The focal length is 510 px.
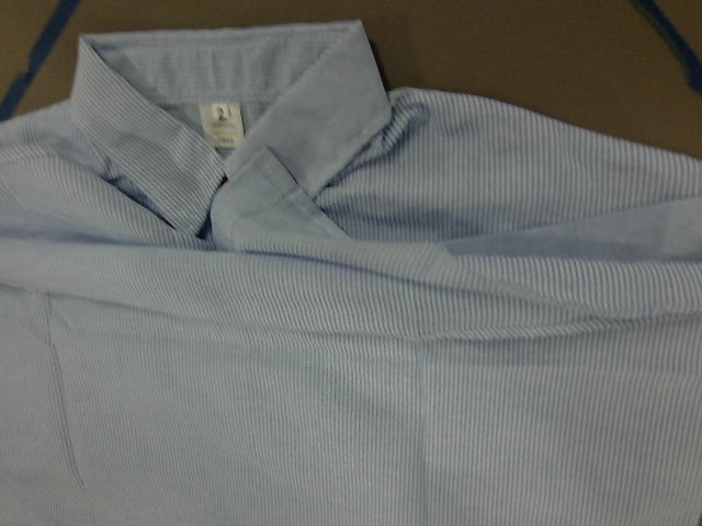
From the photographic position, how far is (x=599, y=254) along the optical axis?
0.26m

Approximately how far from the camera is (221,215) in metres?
0.30

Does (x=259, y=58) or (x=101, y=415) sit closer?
(x=259, y=58)

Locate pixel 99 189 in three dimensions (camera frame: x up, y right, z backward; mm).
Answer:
(45, -156, -312)

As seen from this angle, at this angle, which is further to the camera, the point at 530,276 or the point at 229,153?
the point at 229,153

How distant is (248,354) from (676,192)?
0.843ft

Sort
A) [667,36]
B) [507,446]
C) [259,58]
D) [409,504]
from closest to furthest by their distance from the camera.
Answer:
[667,36], [259,58], [507,446], [409,504]

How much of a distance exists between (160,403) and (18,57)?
0.24 m

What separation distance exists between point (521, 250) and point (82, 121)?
0.26 metres

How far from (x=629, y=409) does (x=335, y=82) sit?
23.8 centimetres

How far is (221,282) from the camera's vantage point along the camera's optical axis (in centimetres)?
31.4

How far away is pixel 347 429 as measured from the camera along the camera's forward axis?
1.067ft

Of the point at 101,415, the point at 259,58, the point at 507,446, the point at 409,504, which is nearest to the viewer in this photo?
the point at 259,58

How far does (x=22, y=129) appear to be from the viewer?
0.30 meters

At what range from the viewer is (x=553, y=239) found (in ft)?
0.86

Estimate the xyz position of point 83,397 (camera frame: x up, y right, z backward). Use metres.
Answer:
(-0.101, -0.200, -0.378)

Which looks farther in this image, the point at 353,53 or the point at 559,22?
the point at 353,53

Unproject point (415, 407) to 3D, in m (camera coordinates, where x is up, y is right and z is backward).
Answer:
(-0.089, 0.038, -0.310)

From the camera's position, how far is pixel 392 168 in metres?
0.27

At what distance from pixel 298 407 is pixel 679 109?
0.27 m

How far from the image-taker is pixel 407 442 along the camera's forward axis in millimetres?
317

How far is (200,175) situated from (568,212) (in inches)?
8.15

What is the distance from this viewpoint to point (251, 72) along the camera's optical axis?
0.903 feet
